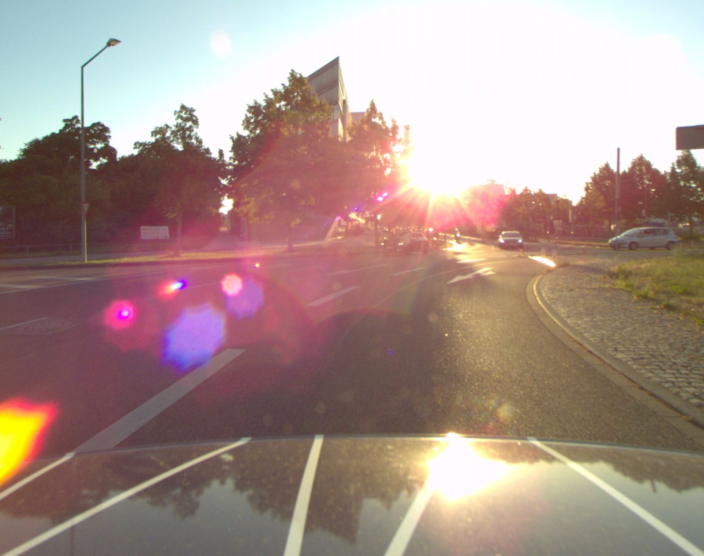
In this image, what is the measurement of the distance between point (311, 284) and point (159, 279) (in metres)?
5.72

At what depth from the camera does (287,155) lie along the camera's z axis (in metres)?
26.4

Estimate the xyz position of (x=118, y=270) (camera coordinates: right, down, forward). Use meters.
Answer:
(-10.33, -0.33, 17.50)

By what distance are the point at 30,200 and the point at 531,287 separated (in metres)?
36.9

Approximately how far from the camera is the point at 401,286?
11.9 m

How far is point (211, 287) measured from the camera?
39.7 feet

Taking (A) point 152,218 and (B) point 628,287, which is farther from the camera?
(A) point 152,218

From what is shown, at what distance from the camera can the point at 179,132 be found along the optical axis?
21.6 meters

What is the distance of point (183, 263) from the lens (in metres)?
20.0

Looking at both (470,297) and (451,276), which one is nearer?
(470,297)

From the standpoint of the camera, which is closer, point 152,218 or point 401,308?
point 401,308

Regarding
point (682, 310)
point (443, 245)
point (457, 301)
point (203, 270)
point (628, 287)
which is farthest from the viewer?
point (443, 245)

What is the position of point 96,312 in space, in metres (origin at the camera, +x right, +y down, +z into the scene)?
(-5.30, 0.71, 8.27)

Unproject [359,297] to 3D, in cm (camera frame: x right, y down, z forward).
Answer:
(11, 43, 1000)

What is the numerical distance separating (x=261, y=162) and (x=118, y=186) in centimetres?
2830

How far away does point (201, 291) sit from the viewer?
11077 mm

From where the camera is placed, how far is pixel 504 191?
60.7 metres

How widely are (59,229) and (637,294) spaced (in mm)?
34375

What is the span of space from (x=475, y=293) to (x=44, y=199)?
33.9 meters

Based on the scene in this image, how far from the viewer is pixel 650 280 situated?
10.6 metres

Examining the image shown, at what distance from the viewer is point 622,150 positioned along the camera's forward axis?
37.3 metres

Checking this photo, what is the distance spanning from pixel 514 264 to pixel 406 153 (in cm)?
1872

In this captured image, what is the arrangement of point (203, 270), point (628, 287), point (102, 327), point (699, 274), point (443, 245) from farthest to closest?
point (443, 245) > point (203, 270) > point (699, 274) > point (628, 287) > point (102, 327)
